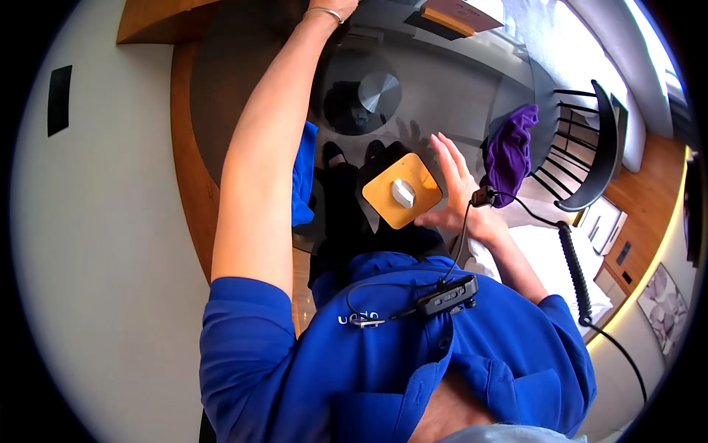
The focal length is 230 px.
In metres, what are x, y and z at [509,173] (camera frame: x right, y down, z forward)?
(0.322, -0.078, 0.394)

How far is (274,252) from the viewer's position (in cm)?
16.9

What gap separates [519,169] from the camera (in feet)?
1.249

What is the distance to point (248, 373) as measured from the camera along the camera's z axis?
0.365 feet

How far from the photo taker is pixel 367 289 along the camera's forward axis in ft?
0.745

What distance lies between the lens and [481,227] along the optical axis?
0.282 m

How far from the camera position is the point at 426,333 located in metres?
0.159

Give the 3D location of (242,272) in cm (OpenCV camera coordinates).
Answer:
(-8.2, 4.4, 14.4)

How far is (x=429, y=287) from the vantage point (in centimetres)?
22.9

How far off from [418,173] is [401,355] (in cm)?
26.2

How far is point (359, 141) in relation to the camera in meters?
1.099

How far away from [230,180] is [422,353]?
0.211 meters

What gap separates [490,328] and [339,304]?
0.151 metres

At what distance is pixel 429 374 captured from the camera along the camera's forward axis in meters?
0.112

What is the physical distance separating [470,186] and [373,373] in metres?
0.269

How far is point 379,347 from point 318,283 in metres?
0.336

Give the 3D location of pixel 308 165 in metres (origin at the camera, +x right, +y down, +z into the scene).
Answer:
(-0.089, -0.083, 0.405)
